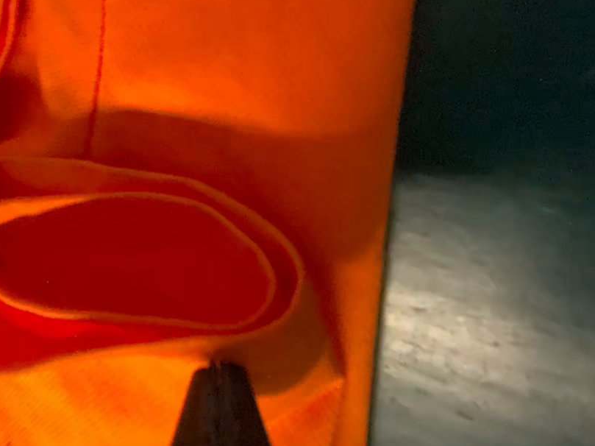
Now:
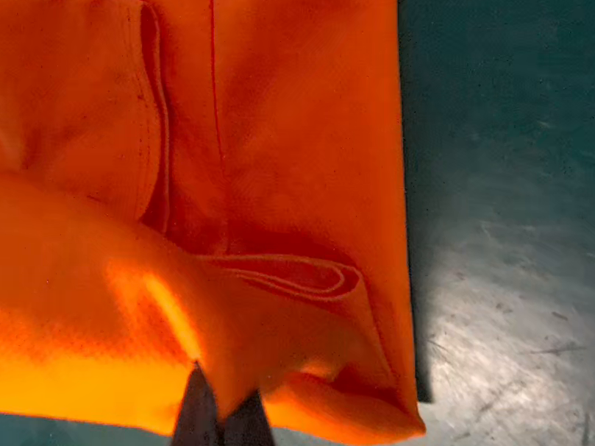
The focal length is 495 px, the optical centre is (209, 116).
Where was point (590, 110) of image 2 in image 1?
[487, 153]
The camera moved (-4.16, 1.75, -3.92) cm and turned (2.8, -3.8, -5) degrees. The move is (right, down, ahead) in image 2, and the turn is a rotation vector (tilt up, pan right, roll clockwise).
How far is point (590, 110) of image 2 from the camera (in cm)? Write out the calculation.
In image 1: (487, 153)
Lens distortion: small
Without the rotation = (487, 153) rotated by (-2.8, 3.8, 5) degrees = (528, 206)
Shift in y = 206 − 110 = 96 px
Pixels from centre = 206 − 116 = 90 px
Depth = (focal length × move down − pixels from centre × move ahead) / shift = (495 × 1.75 − 90 × (-3.92)) / 96 = (866.25 − (-352.8)) / 96 = 1219.05 / 96 = 12.7 cm
